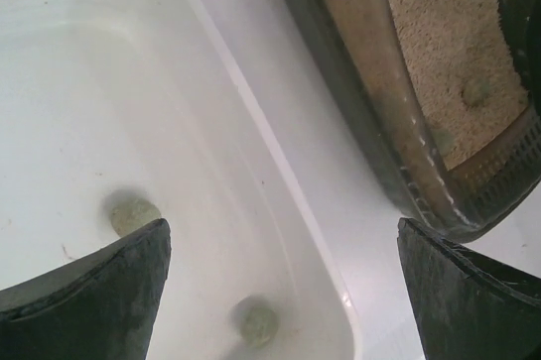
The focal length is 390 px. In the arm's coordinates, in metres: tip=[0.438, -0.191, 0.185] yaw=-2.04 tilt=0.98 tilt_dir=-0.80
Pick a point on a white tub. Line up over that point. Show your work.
White tub: pixel (108, 87)
Where the gripper would land: (193, 210)
Offset right in the picture ≈ -0.060 m
Offset up in the picture ≈ 0.090 m
Picture right, in the arm's axes = (cos(yaw), sin(yaw)) = (cos(-2.04), sin(-2.04)) = (-0.452, -0.892)
Picture up, in the arm's axes = (-sin(yaw), cos(yaw)) = (0.892, -0.452)
Move = offset right · picture right + offset up · picture up = -0.060 · (-0.452, -0.892) + 0.090 · (0.892, -0.452) = (0.107, 0.013) m
Goal = tip + move = (0.438, -0.191) + (0.107, 0.013) = (0.545, -0.178) m
Distance to move = √(0.107² + 0.013²) = 0.108 m
Lined up before the move (within 0.02 m)? 0.108 ≥ 0.02, so no
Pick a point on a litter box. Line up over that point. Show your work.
Litter box: pixel (463, 199)
Where the gripper would land: (193, 210)
Offset right in the picture ≈ 0.208 m
Offset up in the picture ≈ 0.006 m
Picture right, in the arm's axes = (cos(yaw), sin(yaw)) = (cos(-2.04), sin(-2.04)) = (-0.452, -0.892)
Picture up, in the arm's axes = (-sin(yaw), cos(yaw)) = (0.892, -0.452)
Move = offset right · picture right + offset up · picture up = 0.208 · (-0.452, -0.892) + 0.006 · (0.892, -0.452) = (-0.089, -0.188) m
Goal = tip + move = (0.438, -0.191) + (-0.089, -0.188) = (0.349, -0.379) m
Distance to move = √((-0.089)² + (-0.188)²) = 0.208 m
Lined up before the move (within 0.02 m)? 0.208 ≥ 0.02, so no
